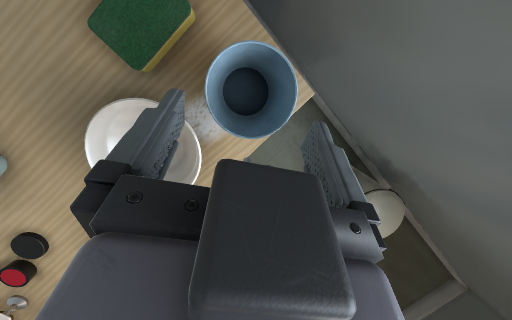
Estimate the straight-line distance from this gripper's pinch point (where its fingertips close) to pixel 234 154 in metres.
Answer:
0.153

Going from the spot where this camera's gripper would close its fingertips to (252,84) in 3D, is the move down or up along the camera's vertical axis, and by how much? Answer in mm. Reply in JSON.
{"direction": "up", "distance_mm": 72}

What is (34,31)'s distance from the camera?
0.234 m

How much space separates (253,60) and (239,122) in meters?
0.068

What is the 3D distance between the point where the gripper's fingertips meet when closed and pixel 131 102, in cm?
15.4

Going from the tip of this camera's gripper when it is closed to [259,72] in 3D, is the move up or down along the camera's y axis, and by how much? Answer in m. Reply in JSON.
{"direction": "up", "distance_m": 0.086}

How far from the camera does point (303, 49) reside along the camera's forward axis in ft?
2.336

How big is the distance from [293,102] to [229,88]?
0.125 metres

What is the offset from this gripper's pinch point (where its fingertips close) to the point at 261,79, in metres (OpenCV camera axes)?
(0.013, -0.078, 0.115)

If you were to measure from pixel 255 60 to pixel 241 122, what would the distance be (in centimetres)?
6.7

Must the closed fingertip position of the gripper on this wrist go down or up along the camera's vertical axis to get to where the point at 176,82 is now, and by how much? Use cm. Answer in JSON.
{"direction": "up", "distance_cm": 7.2}

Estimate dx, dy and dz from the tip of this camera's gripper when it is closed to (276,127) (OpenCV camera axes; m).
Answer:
(0.024, 0.000, 0.028)

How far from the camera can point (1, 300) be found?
35.0 centimetres

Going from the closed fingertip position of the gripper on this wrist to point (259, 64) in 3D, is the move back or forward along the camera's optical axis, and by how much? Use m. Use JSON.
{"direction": "forward", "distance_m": 0.072}

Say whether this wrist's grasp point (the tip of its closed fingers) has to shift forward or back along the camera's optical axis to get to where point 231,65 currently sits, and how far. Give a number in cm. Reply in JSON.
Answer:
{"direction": "forward", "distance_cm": 6.7}

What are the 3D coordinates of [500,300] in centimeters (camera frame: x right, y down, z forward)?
(128.5, 73.8, 106.5)

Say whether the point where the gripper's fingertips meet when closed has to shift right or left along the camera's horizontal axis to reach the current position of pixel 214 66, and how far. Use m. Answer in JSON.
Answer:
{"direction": "left", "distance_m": 0.028}

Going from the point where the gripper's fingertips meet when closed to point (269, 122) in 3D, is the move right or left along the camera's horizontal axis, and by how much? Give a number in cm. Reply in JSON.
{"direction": "right", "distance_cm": 1.9}

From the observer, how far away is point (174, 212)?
0.211 feet

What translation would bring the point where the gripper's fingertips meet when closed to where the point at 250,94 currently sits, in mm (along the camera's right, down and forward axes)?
(-2, -59, 120)
